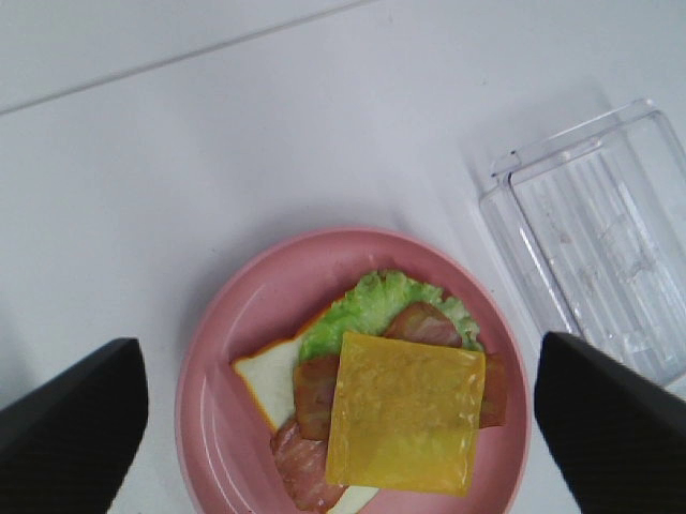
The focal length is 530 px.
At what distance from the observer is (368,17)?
0.38 m

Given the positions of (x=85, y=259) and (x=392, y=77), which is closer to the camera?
(x=85, y=259)

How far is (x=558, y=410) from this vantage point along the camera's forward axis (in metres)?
0.11

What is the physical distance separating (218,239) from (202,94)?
0.10m

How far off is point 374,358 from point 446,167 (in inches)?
5.87

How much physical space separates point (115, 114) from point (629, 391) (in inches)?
12.76

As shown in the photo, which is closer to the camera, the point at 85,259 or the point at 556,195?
the point at 85,259

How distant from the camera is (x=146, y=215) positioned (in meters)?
0.33

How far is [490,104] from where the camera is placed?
0.39 meters

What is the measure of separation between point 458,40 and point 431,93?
5.0 centimetres

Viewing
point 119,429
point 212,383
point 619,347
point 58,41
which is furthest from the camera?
point 619,347

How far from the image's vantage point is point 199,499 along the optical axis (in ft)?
0.94

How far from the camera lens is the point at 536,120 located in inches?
15.67

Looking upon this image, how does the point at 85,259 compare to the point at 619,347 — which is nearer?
the point at 85,259

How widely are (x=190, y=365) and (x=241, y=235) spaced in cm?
8.6

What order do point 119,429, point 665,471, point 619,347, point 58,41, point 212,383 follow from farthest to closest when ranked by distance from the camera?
point 619,347, point 58,41, point 212,383, point 119,429, point 665,471

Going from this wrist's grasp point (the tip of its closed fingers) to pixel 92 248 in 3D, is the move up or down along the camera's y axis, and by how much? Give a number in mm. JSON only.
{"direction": "up", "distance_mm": 22}

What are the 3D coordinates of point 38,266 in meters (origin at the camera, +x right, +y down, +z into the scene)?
(-0.175, 0.019, 0.309)

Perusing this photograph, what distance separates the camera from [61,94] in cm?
33.1

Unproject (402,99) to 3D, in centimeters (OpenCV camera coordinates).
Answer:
(4.4, -9.6, 37.7)

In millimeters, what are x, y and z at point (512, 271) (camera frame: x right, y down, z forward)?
(120, 27, 370)

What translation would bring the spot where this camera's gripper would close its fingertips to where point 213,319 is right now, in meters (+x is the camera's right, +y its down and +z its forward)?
(-0.072, 0.017, 0.180)

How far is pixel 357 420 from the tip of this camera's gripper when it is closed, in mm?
189

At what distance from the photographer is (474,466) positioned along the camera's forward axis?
0.33 m

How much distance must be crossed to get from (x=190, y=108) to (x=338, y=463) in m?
0.23

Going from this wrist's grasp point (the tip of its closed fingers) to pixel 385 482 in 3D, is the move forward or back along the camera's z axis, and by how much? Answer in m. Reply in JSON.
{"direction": "forward", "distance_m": 0.171}

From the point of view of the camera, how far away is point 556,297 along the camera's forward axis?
37.1 centimetres
